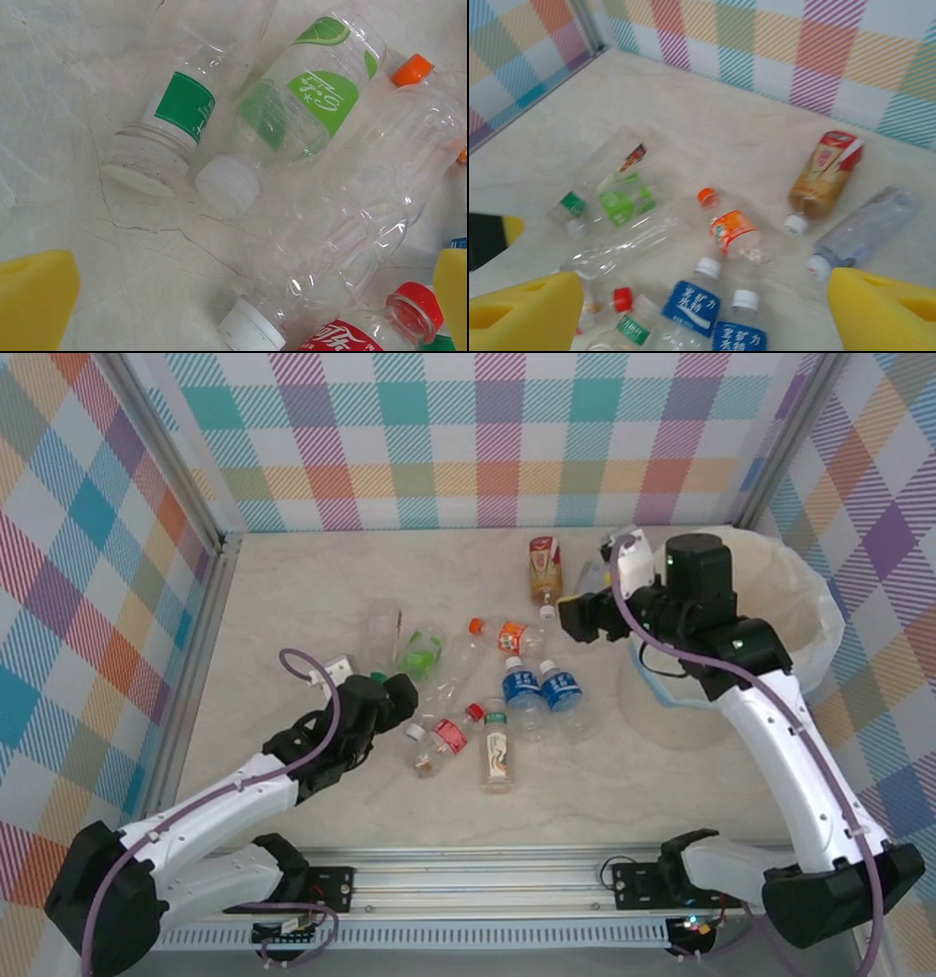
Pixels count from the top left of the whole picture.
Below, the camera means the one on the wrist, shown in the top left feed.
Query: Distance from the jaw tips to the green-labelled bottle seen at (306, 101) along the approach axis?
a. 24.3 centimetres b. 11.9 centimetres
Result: b
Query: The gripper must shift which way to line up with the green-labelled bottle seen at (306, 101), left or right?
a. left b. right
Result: b
